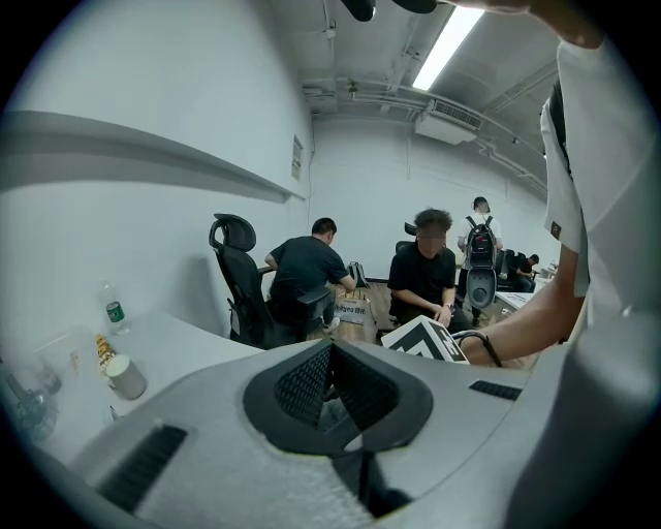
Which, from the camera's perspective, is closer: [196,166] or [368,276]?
[196,166]

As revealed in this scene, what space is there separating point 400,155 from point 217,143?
2670 millimetres

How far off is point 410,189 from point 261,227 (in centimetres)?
240.3

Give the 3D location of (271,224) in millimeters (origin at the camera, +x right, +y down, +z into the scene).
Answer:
(-670, -432, 1678)

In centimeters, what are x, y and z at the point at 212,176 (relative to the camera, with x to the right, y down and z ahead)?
(-74.2, -54.6, 76.8)

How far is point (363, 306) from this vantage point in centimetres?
192.7

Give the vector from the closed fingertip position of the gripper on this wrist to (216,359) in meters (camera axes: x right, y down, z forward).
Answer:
(-0.346, 0.233, 0.250)

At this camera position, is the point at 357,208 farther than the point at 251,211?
Yes

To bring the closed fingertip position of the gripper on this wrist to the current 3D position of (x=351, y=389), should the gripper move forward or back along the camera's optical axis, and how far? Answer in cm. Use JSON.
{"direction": "back", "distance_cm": 2.9}

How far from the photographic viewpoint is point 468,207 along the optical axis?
7.614 feet

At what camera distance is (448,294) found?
3.308 ft

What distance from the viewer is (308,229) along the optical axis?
2640mm

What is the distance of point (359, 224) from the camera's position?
255.5 cm

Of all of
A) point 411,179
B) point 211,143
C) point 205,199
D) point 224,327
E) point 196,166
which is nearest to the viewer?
point 211,143

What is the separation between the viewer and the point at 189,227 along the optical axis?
26.76 inches

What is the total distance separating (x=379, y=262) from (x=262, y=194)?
2139 millimetres

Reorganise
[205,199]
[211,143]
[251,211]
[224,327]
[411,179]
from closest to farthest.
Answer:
[211,143]
[205,199]
[224,327]
[251,211]
[411,179]

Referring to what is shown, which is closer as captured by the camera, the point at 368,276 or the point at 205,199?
the point at 205,199

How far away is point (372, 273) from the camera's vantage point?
9.118ft

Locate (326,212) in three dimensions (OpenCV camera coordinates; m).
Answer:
(-0.058, -0.844, 2.529)

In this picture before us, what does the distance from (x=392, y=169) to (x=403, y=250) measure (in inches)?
77.36

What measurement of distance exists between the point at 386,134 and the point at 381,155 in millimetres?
406

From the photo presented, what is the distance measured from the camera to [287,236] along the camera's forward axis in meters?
2.162

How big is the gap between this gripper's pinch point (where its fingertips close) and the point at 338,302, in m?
1.908

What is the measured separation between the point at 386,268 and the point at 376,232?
26.46 inches

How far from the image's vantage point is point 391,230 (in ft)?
8.383

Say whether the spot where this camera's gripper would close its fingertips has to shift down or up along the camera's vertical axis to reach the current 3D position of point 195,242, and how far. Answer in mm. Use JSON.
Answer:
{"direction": "up", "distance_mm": 173}
